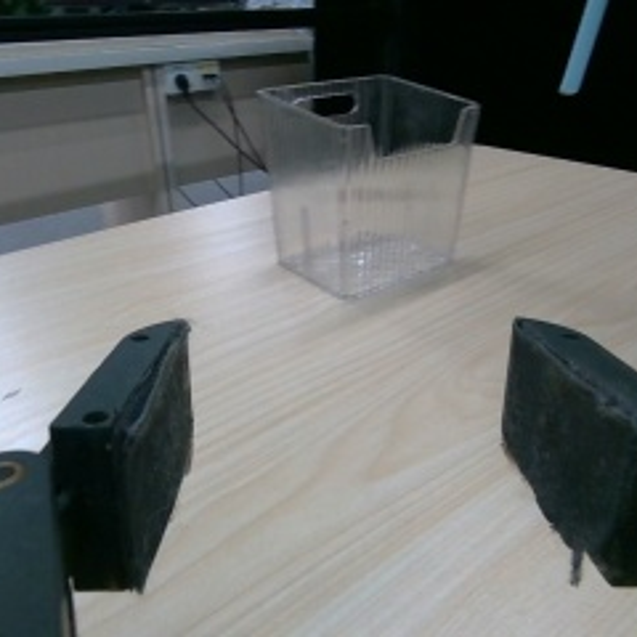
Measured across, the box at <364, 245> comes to 12.3 centimetres.
